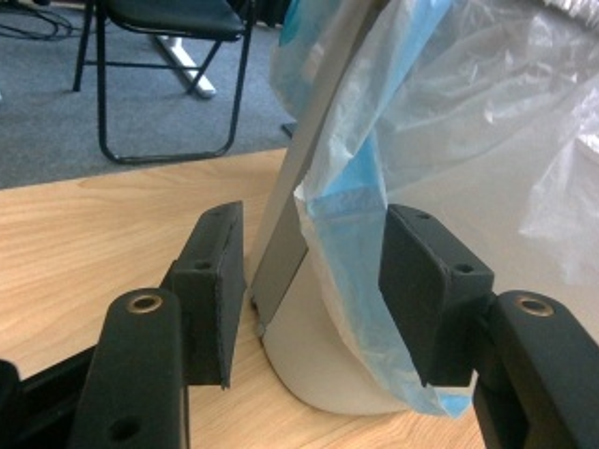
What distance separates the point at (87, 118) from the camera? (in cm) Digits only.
127.8
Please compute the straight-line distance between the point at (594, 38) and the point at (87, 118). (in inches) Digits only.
56.2
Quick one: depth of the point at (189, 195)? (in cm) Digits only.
36.1
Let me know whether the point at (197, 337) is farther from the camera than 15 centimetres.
no
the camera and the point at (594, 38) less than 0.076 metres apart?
no
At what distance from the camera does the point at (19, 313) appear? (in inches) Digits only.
9.4
